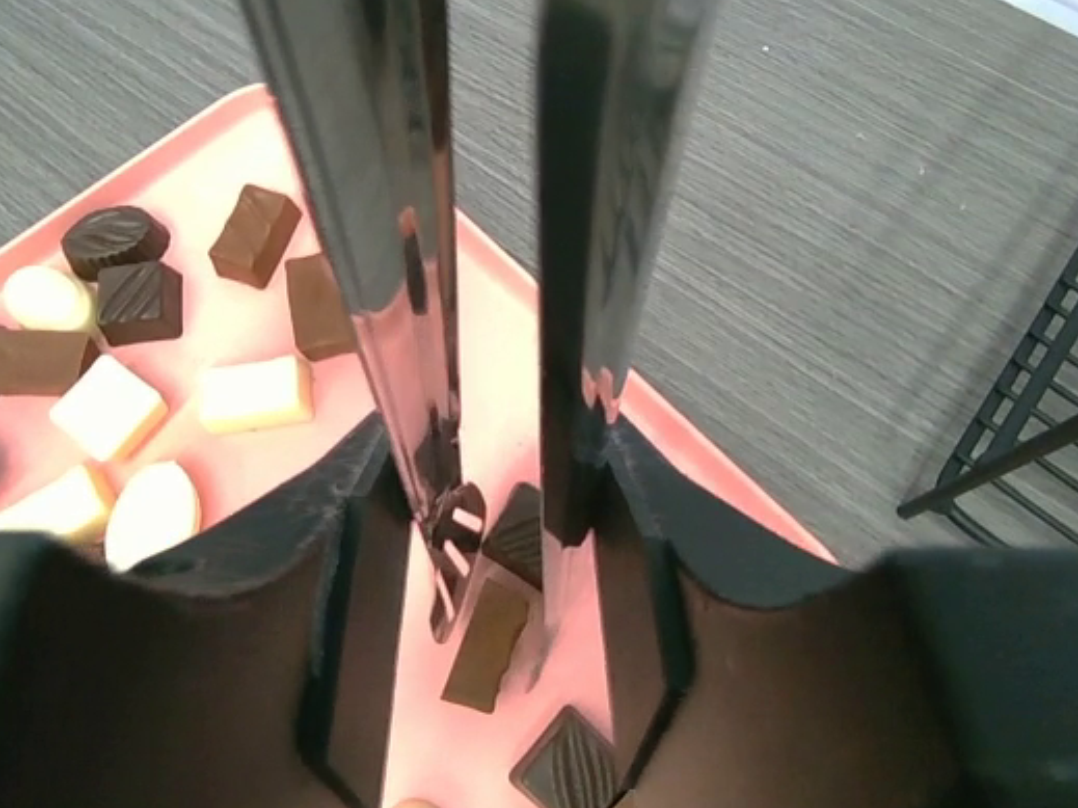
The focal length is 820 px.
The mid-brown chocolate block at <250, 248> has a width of 2cm.
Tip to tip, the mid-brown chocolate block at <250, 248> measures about 4cm.
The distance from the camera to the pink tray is 32cm.
